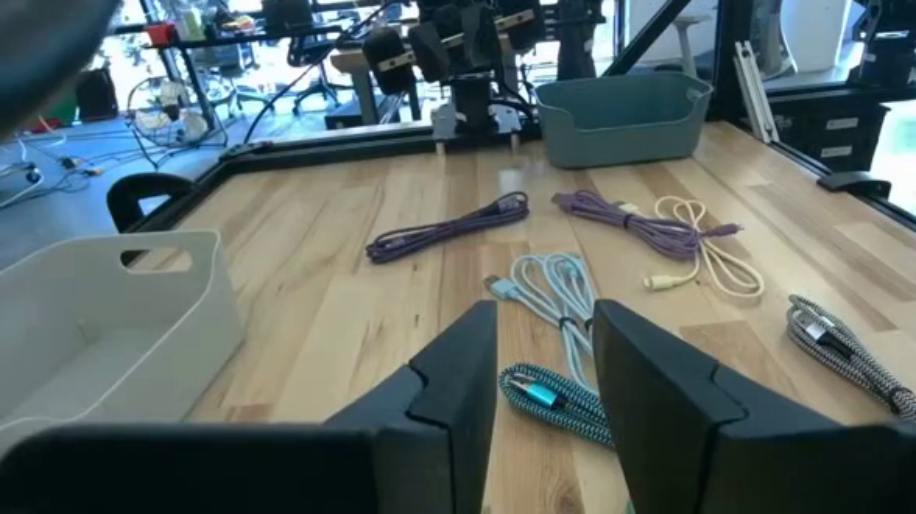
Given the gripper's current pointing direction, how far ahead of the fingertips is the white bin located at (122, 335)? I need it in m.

0.243 metres.

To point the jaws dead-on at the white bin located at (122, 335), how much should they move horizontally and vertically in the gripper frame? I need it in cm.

Left: 30.7 centimetres and down: 14.9 centimetres.

